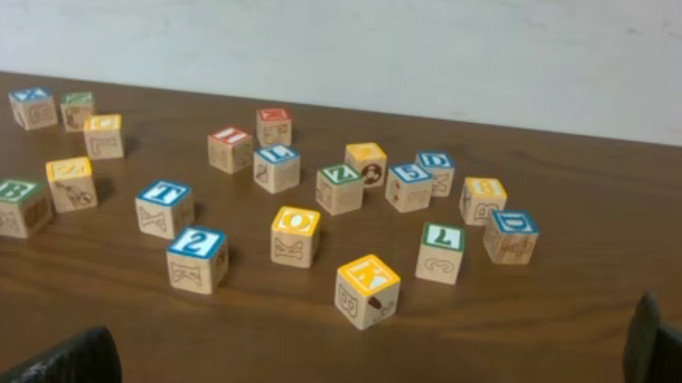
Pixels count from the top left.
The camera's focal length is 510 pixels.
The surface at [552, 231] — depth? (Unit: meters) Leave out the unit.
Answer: 0.426
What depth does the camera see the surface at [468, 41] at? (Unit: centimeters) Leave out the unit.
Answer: 56.5
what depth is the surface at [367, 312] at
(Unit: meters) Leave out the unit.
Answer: 0.310
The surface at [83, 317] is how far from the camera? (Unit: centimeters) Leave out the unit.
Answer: 31.5
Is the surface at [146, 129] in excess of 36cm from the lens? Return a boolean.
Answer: True
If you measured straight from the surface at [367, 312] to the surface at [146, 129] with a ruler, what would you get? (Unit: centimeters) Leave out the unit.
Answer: 34.1
